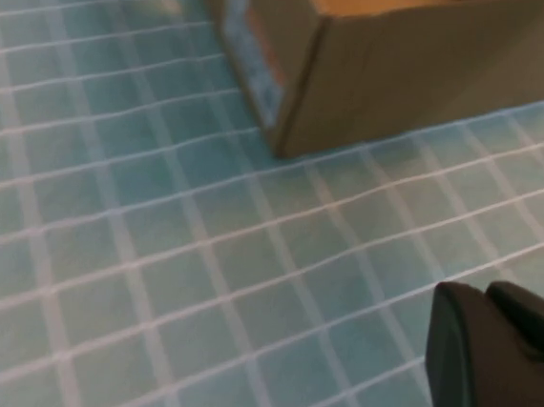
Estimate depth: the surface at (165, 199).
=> Around 375 mm
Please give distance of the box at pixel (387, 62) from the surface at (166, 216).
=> Around 168 mm
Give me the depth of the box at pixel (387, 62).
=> Around 353 mm
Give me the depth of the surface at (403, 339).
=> Around 355 mm
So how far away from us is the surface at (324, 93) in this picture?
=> Around 356 mm
